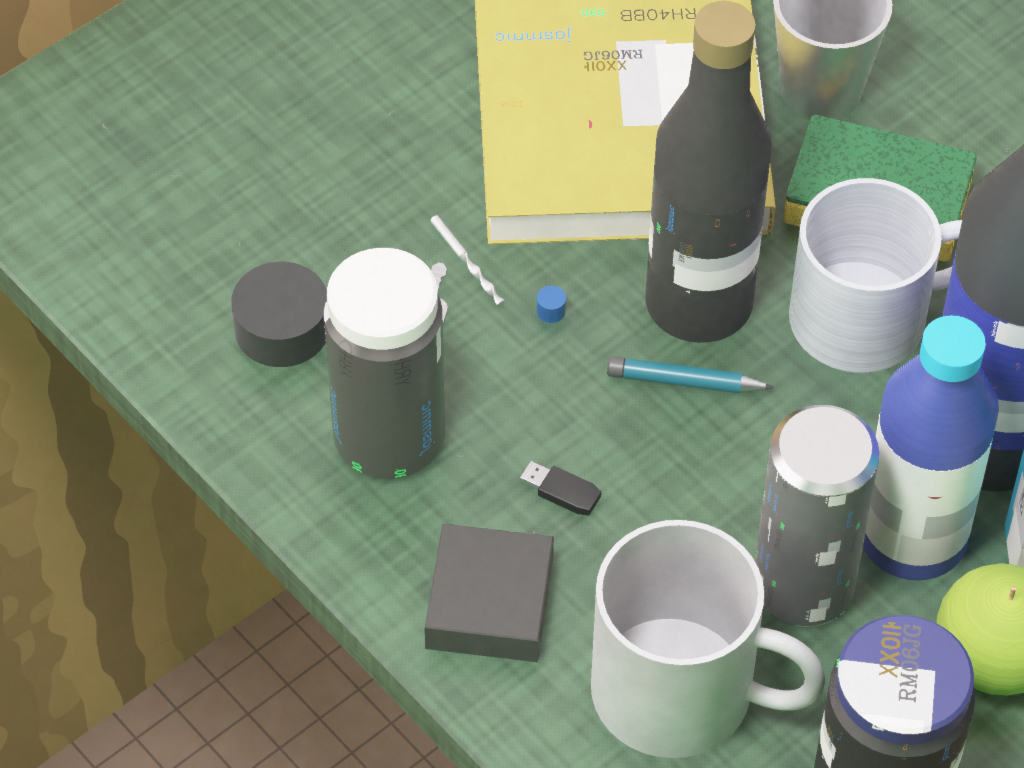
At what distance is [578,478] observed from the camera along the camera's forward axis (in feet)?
5.501

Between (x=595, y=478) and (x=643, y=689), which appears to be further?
(x=595, y=478)

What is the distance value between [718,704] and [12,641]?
984 mm

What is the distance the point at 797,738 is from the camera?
159.8 centimetres

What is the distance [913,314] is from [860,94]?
0.178 meters

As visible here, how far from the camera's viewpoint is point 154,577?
2500 millimetres

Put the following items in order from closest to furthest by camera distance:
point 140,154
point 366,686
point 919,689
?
point 919,689, point 140,154, point 366,686

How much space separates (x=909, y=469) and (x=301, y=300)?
1.166ft

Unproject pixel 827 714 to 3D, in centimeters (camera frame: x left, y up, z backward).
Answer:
(-15.1, -15.8, -151.8)

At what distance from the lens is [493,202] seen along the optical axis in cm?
175.7

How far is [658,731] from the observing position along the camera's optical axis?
5.151 feet

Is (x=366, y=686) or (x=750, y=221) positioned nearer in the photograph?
(x=750, y=221)

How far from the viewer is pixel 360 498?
1.678 metres

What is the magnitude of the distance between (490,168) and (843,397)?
0.777 feet

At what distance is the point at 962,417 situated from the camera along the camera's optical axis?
1541 mm

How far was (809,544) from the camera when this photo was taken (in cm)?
156.4

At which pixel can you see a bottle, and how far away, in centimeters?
(932, 453), 155.2 centimeters

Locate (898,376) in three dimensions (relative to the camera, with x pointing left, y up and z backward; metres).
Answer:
(-0.190, 0.004, -1.560)
